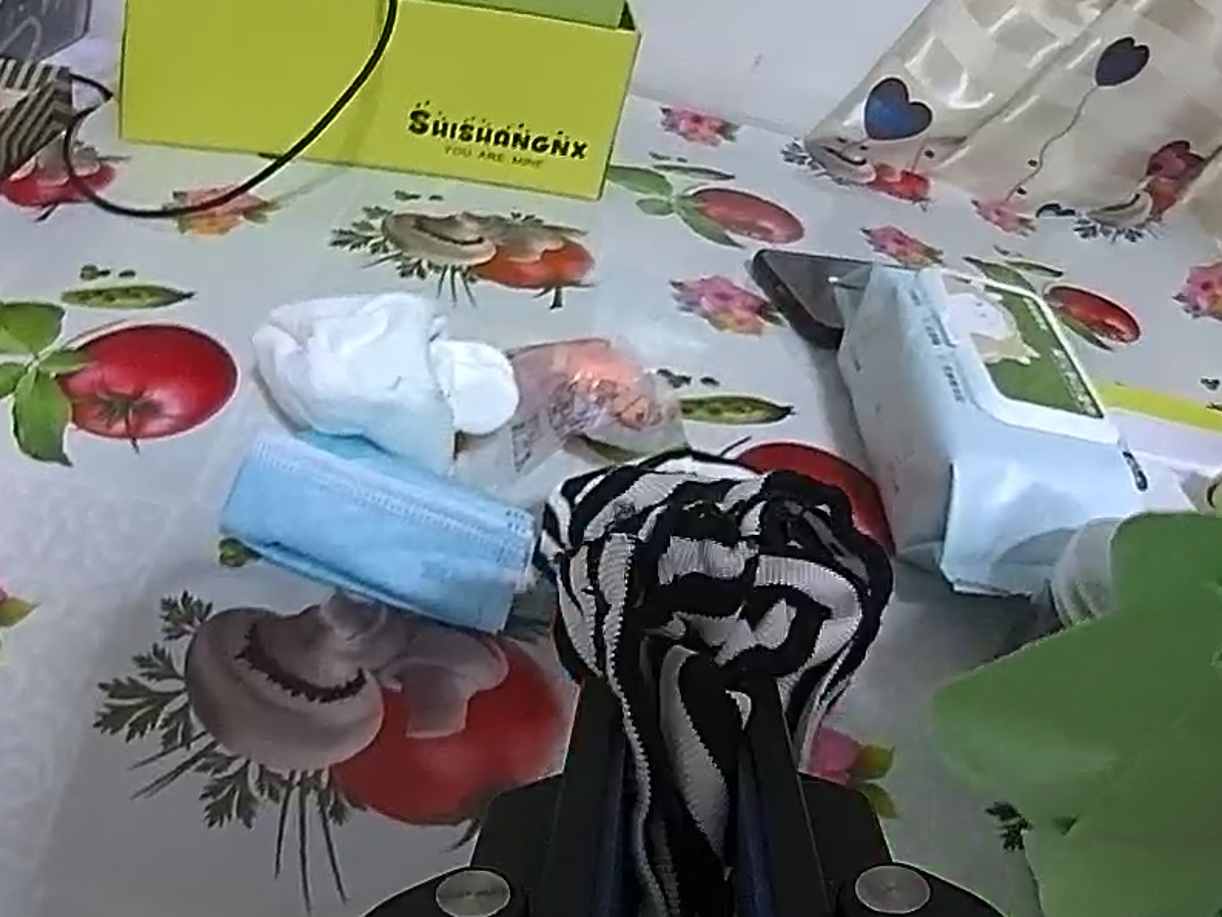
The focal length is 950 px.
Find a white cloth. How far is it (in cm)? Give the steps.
Pixel: (381, 356)
Endpoints: (365, 441), (410, 292)
Size in pixels = sqrt((410 - 365)^2 + (441 - 292)^2) = 156 px
Real size: about 4.6 cm
Depth = focal length * real size / size in pixels = 950 * 4.6 / 156 = 28.0 cm
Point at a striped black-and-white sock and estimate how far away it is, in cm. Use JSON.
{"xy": [718, 574], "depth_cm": 11.9}
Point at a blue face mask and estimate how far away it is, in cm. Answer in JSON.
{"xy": [364, 537], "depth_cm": 24.5}
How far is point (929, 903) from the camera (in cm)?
7.6
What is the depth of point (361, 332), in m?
0.26
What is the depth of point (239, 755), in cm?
20.6
